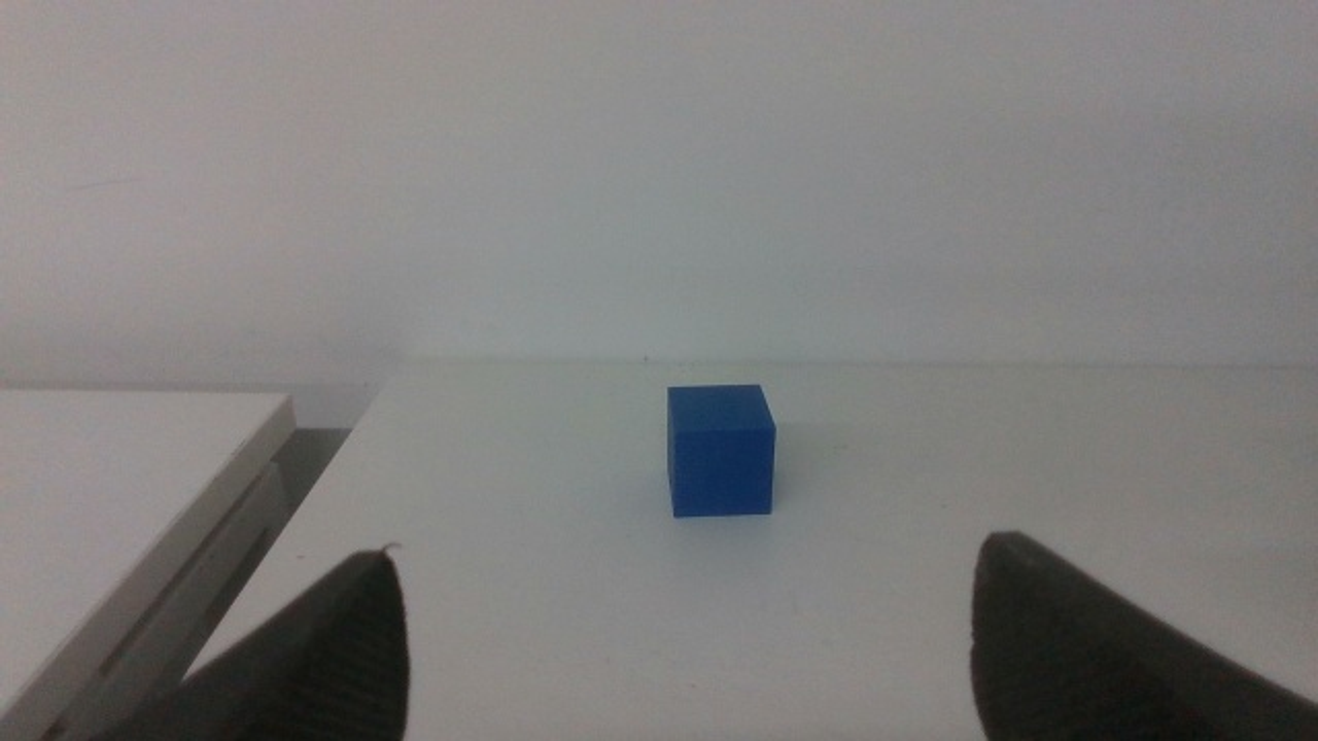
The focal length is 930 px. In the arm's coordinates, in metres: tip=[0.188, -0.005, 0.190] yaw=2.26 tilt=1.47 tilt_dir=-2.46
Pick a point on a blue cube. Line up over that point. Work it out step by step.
Blue cube: at (719, 447)
Going straight down, the gripper lands: below the image
Gap right in the image ≈ 0.032 m
Gap up in the image ≈ 0.287 m
Image right, in the arm's axes = (cos(yaw), sin(yaw)) = (cos(2.26), sin(2.26)) = (-0.636, 0.772)
Image up, in the arm's axes = (-sin(yaw), cos(yaw)) = (-0.772, -0.636)
Move = gap right · image right + gap up · image up = 0.032 · (-0.636, 0.772) + 0.287 · (-0.772, -0.636) = (-0.242, -0.158) m
New position = tip + move = (0.188, -0.005) + (-0.242, -0.158) = (-0.054, -0.163) m
Length of the move = √((-0.242)² + (-0.158)²) = 0.289 m
Already lined up (within 0.02 m)? 0.289 ≥ 0.02, so no
